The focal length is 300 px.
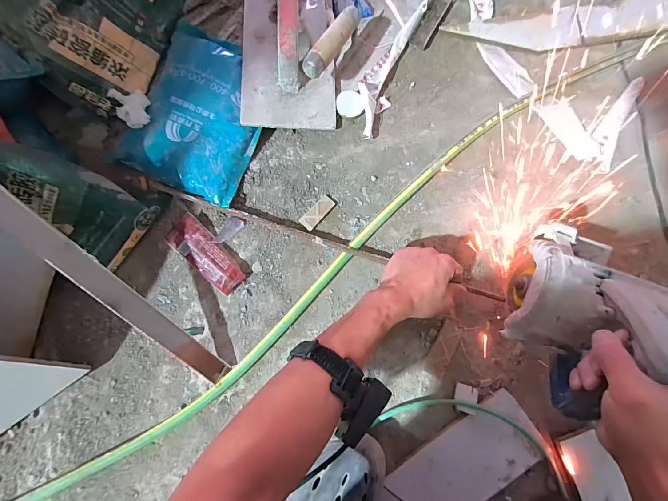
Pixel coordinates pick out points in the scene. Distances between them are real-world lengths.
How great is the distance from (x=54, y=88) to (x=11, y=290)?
61.6 centimetres

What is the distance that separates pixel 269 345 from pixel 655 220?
62.2 cm

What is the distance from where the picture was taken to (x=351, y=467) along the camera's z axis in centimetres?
37.5

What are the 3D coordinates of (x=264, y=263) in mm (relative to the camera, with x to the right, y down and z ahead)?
(-107, 20, 464)

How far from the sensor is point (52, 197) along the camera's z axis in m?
0.37

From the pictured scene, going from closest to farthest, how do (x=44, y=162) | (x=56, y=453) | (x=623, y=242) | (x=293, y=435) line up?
(x=293, y=435), (x=44, y=162), (x=56, y=453), (x=623, y=242)

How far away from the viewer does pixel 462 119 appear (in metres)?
0.48

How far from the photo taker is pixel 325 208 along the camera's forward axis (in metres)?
0.47

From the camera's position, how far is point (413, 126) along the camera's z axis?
0.48 metres

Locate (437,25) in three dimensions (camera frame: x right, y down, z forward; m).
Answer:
(0.179, -0.387, 0.518)

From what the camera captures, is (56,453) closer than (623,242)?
Yes

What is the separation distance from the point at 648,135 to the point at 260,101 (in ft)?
2.04

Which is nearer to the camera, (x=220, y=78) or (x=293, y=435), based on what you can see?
(x=293, y=435)

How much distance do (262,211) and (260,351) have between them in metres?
0.21

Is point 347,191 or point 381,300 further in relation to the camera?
point 347,191

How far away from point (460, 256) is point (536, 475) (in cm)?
31.9

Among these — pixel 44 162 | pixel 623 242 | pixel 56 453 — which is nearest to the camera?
pixel 44 162

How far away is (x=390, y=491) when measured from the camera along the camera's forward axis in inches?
16.25

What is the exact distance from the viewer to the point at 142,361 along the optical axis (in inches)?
17.62

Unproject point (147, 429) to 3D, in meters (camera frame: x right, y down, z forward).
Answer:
(-0.273, 0.261, 0.439)

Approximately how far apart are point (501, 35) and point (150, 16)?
0.58 meters

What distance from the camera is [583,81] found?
19.03 inches

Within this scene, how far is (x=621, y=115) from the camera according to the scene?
0.47 meters
